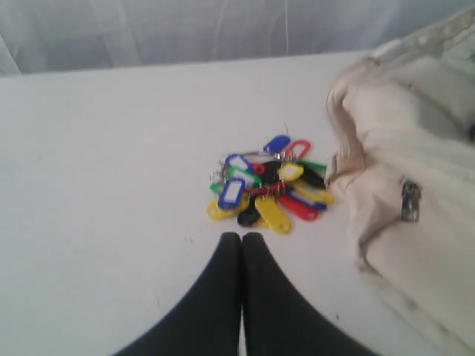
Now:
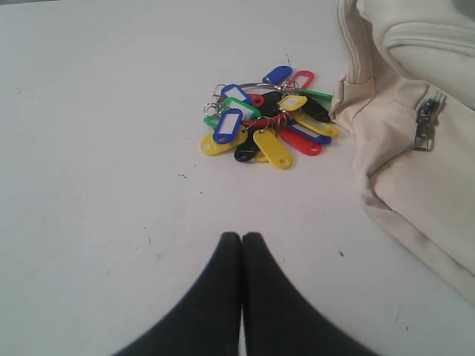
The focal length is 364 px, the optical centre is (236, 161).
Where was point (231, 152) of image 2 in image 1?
[235, 217]
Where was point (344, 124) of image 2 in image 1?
[338, 192]
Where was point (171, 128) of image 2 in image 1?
[180, 194]
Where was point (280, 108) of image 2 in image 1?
[280, 178]
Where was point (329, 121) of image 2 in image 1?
[324, 189]
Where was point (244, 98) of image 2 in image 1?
[246, 167]
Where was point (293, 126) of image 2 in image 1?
[291, 193]
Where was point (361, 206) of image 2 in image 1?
[355, 273]
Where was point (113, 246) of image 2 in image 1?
[127, 310]
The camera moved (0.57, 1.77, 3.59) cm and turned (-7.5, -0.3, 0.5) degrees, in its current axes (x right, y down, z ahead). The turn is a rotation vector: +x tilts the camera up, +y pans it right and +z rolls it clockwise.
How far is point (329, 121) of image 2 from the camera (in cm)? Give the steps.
Match in image 1: (324, 189)
Lens distortion: small
Without the rotation = (324, 189) rotated by (7.5, 0.3, -0.5) degrees = (326, 141)
Shift in y = 141 - 121 = 20 px
Pixels from centre = 141 - 161 = -20 px
Depth = (focal length * move down - pixels from centre * move ahead) / shift = (364 * 1.77 - (-20) * 3.59) / 20 = (644.28 - (-71.8)) / 20 = 716.08 / 20 = 35.8 cm
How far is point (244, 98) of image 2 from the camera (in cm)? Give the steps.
Match in image 1: (246, 167)
Lens distortion: small
Without the rotation = (246, 167) rotated by (7.5, 0.3, -0.5) degrees = (248, 119)
Shift in y = 119 - 98 = 21 px
Pixels from centre = 119 - 161 = -42 px
Depth = (focal length * move down - pixels from centre * move ahead) / shift = (364 * 1.77 - (-42) * 3.59) / 21 = (644.28 - (-150.78)) / 21 = 795.06 / 21 = 37.9 cm
